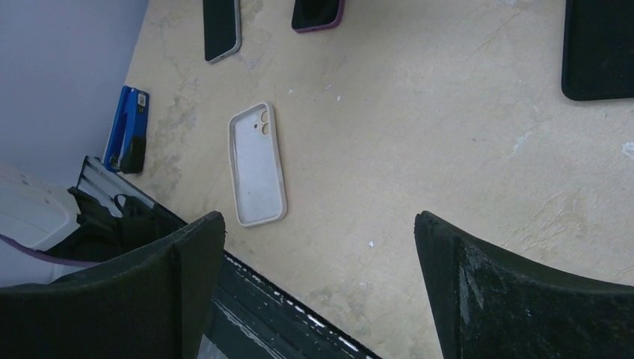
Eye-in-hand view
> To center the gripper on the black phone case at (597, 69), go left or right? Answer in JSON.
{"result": "right"}
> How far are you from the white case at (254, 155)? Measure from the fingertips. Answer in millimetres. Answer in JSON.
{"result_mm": 292}
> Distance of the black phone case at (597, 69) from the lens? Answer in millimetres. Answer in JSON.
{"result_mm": 244}
